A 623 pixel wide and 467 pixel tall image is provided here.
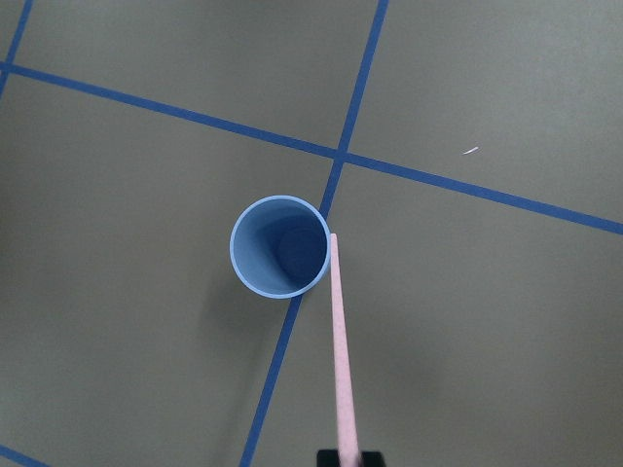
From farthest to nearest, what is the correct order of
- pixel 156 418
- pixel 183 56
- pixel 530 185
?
1. pixel 183 56
2. pixel 156 418
3. pixel 530 185

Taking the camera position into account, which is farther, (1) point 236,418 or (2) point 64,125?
(2) point 64,125

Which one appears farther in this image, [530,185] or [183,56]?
[183,56]

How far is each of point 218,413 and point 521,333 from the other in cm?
30.0

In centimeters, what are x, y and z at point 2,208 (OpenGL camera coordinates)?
(-34.6, 2.6, -50.1)

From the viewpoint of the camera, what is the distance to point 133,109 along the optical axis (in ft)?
1.601

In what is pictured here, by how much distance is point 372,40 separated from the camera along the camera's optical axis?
0.457 m

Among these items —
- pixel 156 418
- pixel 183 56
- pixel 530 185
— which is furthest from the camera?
pixel 183 56

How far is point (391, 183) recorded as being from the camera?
0.442 m

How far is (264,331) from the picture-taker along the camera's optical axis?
1.467ft

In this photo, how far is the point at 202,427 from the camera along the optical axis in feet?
1.467

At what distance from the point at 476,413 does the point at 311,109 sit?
332mm

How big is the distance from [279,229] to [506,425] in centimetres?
27.5

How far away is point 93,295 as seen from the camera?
18.73 inches

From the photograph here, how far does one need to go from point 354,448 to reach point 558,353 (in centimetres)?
33.8

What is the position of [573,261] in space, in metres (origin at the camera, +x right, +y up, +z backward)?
(0.239, -0.027, -0.411)

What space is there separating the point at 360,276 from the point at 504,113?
0.209m

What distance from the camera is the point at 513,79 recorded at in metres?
0.434

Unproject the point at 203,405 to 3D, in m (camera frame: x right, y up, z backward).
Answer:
(-0.108, -0.173, -0.449)

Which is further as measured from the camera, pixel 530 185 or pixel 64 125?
pixel 64 125

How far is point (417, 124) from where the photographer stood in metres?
0.443

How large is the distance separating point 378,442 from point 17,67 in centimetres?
56.4

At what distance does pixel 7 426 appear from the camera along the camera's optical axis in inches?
18.75
